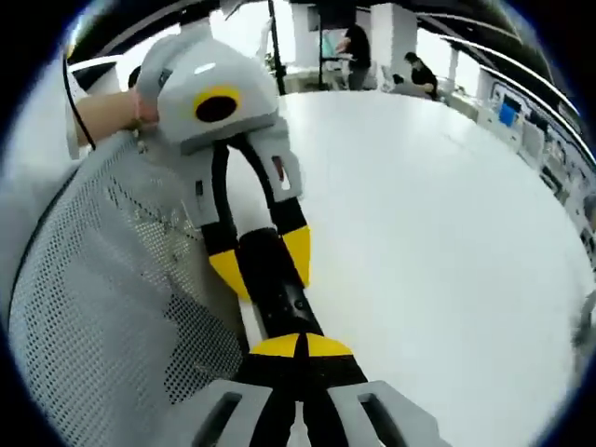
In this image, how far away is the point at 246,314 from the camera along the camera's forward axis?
0.489 ft

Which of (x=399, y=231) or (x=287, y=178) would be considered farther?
(x=399, y=231)

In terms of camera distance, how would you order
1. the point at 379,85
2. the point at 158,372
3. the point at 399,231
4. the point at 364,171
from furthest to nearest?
the point at 379,85 > the point at 364,171 > the point at 399,231 > the point at 158,372

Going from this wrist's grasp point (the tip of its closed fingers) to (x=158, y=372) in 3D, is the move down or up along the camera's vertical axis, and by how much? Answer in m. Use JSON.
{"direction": "down", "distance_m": 0.042}

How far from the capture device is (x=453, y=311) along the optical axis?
0.424 ft

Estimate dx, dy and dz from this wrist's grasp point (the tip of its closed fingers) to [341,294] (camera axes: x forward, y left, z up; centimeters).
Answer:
(2.7, -2.3, 0.9)

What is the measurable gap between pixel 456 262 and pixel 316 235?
15.7 centimetres

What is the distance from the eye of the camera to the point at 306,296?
15.6 centimetres

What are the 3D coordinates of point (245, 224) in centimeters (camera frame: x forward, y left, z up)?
(20.9, 5.9, 1.5)

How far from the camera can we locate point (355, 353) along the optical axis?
124 mm

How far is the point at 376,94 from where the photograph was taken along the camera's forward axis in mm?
621

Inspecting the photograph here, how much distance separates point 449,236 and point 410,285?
0.297 ft

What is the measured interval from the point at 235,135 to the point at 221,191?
0.04 metres

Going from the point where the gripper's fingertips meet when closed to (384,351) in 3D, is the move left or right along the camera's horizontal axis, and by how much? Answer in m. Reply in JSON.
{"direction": "right", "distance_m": 0.053}

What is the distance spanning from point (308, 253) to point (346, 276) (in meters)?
0.05

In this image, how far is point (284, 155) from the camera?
0.415 feet

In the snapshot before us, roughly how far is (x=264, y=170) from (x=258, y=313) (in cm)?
10.9

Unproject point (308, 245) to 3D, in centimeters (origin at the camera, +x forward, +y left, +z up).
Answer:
(13.9, -0.6, -0.5)

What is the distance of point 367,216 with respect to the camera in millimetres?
204

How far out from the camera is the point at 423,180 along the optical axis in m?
0.24

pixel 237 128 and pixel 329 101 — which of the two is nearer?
pixel 237 128

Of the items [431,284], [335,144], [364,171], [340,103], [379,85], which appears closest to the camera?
[431,284]

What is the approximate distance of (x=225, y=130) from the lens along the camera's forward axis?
107mm

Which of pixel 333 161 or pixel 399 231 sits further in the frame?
pixel 333 161

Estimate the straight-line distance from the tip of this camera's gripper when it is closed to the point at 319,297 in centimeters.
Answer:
2.9

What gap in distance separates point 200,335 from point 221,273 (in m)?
0.07

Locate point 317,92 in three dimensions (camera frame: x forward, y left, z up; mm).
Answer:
(620, -69, 577)
